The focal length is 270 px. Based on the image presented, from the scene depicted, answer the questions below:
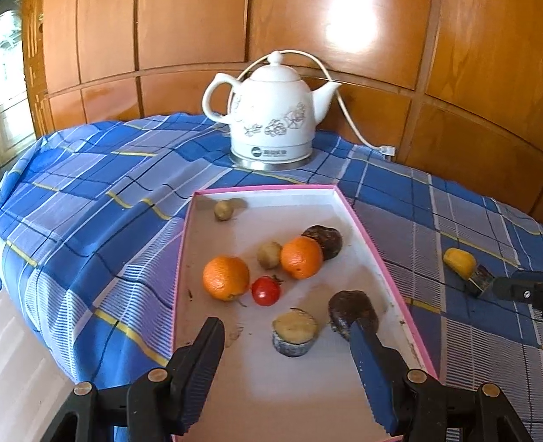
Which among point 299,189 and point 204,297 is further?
point 299,189

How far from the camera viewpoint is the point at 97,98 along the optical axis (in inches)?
30.51

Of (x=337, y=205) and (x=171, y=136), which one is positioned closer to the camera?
(x=337, y=205)

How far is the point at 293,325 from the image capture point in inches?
7.37

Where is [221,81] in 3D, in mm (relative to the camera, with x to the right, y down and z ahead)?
(-88, -242, 413)

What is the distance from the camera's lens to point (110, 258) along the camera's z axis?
0.258 m

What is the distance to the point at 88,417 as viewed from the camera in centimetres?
4.5

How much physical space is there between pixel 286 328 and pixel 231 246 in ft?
0.429

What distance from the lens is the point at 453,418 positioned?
1.95 inches

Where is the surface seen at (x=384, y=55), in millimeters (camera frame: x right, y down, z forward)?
(220, -344, 432)

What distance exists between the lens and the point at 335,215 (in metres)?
0.340

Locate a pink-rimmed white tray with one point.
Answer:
(379, 253)

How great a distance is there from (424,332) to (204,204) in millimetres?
293

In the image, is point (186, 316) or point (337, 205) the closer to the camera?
point (186, 316)

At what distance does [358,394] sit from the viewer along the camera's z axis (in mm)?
165

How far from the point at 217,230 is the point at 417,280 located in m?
0.241

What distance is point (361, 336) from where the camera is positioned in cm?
9.4

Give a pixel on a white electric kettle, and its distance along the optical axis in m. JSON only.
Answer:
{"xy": [275, 122], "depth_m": 0.397}

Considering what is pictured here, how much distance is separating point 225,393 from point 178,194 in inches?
11.23

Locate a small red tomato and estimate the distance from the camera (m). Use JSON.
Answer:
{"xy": [265, 291], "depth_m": 0.220}
